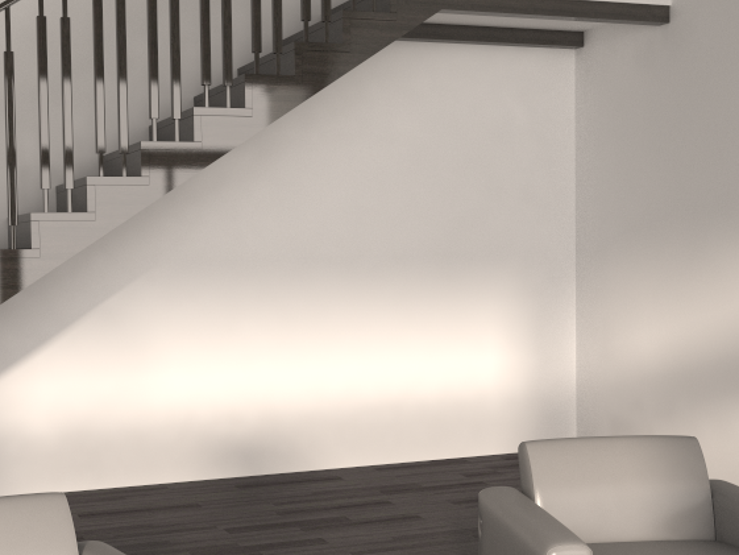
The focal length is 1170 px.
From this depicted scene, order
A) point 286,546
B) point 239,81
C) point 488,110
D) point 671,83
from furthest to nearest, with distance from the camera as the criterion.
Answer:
point 488,110 → point 671,83 → point 239,81 → point 286,546

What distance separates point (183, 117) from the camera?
6.06 metres

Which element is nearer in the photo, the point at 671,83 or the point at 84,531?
the point at 84,531

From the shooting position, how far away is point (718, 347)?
672cm

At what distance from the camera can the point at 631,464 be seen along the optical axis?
417 cm

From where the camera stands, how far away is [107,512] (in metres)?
6.15

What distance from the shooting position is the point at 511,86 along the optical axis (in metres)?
7.76

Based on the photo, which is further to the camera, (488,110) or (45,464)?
(488,110)

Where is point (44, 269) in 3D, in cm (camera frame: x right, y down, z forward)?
(-159, -4, 561)

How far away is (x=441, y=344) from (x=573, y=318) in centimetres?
101

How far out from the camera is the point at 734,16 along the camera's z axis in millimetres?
6542

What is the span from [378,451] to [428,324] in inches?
34.4

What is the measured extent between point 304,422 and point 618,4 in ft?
10.2

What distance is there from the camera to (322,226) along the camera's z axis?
7.25 m

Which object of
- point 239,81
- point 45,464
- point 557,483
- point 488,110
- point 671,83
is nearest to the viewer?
point 557,483

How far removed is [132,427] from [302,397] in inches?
42.4

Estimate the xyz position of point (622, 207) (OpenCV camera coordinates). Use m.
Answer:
(1.59, -0.44, 7.50)

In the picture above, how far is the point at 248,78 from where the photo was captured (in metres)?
5.99

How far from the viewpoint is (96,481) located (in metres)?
6.72

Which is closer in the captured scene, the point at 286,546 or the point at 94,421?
the point at 286,546

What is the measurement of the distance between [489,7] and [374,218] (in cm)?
154

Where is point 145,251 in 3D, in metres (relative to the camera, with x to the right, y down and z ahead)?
(-1.32, -0.16, 6.81)

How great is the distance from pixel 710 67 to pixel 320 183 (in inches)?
92.7
